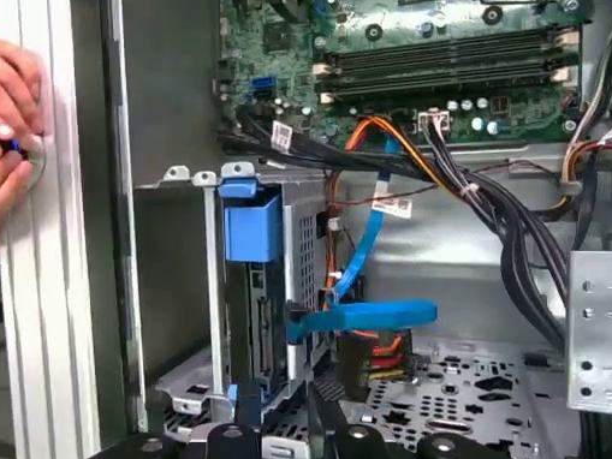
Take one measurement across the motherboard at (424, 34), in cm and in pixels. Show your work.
True size ≈ 24.4 cm
Opposite edges: (220, 34), (580, 34)
Apparent size = 580 - 220 = 360 px
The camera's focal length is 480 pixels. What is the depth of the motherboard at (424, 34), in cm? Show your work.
Depth = focal length * true size / apparent size = 480 * 24.4 / 360 = 32.5 cm
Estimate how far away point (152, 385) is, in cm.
26.7
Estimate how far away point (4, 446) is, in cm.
76.8
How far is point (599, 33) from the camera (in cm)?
29.2
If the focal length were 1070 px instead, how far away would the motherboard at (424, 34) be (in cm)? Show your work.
Depth = focal length * true size / apparent size = 1070 * 24.4 / 360 = 72.5 cm
